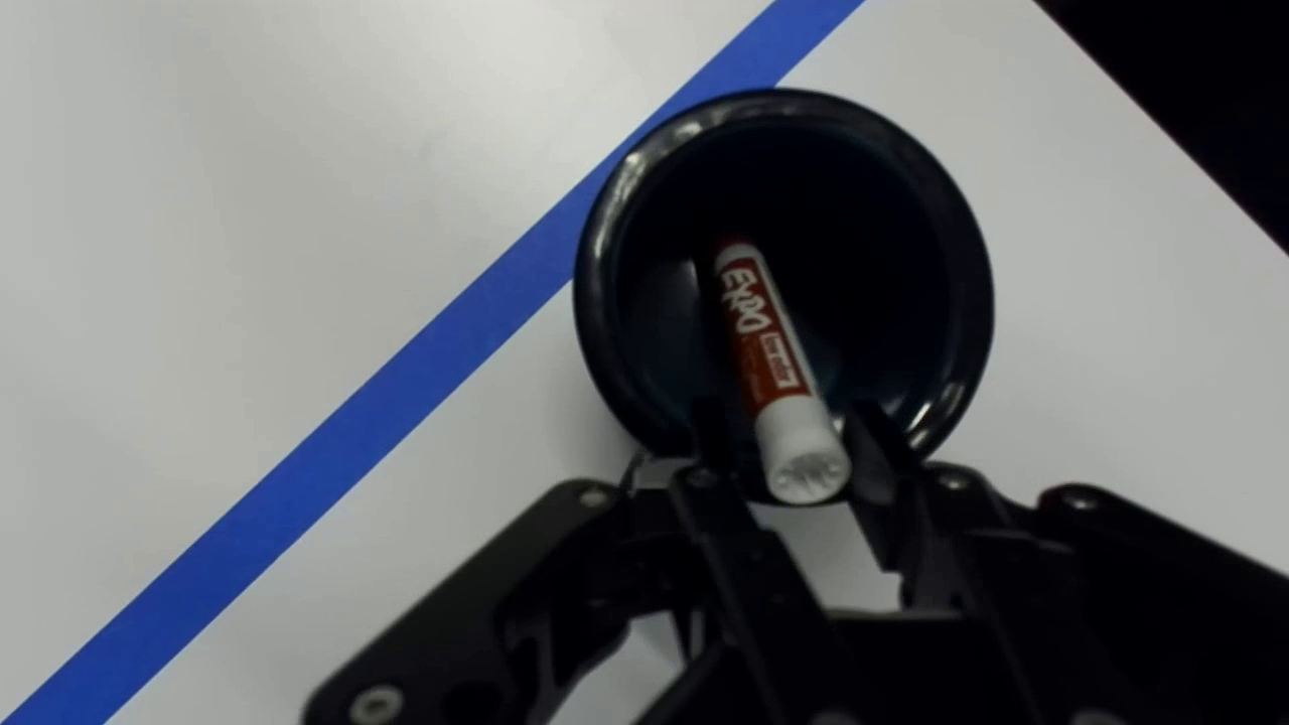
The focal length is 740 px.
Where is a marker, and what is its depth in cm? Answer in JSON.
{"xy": [803, 454], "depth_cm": 16.1}
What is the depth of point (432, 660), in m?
0.086
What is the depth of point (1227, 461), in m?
0.279
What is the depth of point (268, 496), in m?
0.262
